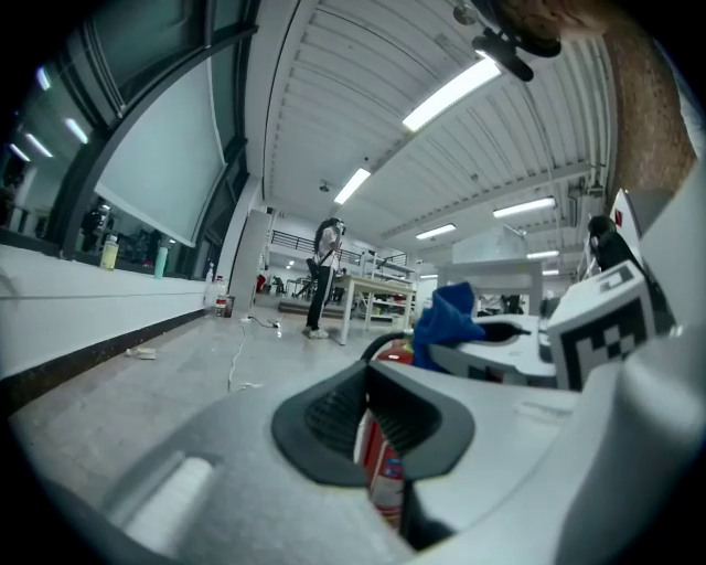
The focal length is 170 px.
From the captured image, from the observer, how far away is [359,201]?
11.708ft

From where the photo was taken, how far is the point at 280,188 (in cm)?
327.4

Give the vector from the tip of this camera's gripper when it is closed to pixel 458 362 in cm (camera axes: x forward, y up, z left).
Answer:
(1.9, -2.0, -8.0)

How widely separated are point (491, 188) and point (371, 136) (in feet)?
7.497

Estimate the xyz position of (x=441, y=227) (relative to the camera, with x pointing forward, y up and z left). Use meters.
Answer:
(3.507, 1.215, -1.863)

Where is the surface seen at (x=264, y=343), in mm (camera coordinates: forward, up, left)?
(1203, -512, 781)

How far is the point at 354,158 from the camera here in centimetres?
237.0

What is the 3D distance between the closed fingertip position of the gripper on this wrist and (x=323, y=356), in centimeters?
126.0

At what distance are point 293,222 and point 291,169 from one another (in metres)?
2.471

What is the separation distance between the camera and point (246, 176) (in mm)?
2443

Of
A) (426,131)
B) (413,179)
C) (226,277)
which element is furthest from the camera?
(413,179)

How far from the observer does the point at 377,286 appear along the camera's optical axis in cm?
184.8

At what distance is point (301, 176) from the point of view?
9.425ft

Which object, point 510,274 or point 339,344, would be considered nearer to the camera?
point 510,274

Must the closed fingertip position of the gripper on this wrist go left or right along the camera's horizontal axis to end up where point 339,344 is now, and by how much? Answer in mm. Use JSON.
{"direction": "left", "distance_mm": 220}

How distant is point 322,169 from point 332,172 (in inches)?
7.55

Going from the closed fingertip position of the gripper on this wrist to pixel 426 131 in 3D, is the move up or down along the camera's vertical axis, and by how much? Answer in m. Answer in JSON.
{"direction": "up", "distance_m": 1.892}

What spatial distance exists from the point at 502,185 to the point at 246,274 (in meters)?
4.656

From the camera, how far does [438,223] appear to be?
3749mm

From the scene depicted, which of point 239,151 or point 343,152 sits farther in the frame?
point 343,152

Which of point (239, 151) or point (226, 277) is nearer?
point (239, 151)

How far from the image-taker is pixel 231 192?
6.589ft

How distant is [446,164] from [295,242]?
14.878 feet

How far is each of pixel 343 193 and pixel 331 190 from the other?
626mm

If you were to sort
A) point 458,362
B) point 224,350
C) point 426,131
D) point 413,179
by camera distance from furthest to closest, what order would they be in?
point 413,179
point 426,131
point 224,350
point 458,362

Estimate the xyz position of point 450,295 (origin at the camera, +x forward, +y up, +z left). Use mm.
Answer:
(183, -17, -106)

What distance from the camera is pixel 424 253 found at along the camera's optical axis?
497.3 centimetres
